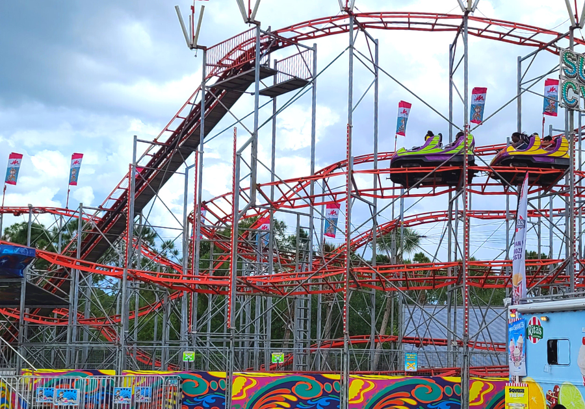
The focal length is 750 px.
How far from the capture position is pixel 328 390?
48.8 feet

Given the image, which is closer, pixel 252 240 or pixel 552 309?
pixel 552 309

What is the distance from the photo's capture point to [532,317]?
1238 cm

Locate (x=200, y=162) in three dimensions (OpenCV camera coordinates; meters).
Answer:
(-2.77, -1.26, 22.66)

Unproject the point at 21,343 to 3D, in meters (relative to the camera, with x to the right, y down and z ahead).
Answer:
(-7.65, 3.91, 21.22)

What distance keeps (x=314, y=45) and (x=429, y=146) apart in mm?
6915

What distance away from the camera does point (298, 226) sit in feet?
73.7

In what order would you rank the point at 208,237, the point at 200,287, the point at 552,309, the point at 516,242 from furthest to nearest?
the point at 208,237 > the point at 200,287 > the point at 516,242 > the point at 552,309

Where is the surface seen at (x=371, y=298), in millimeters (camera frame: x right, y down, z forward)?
(2407, 2863, 22953)

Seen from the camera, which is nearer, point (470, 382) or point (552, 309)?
point (552, 309)

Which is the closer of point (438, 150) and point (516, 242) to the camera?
point (516, 242)

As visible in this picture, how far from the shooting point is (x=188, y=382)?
51.1 ft

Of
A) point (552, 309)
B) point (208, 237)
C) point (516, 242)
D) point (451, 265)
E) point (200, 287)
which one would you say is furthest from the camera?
point (208, 237)

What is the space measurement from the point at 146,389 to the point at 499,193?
11085 millimetres

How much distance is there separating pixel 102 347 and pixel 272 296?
17.9 ft

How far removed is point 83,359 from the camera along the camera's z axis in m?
25.9

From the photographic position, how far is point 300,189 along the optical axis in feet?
66.2

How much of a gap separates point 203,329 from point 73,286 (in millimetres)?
14446

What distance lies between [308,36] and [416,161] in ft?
20.0

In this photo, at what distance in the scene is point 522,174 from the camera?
60.4 feet

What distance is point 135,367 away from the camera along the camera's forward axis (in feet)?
68.6

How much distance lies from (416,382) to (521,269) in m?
2.93

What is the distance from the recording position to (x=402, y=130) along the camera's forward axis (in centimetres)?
2489
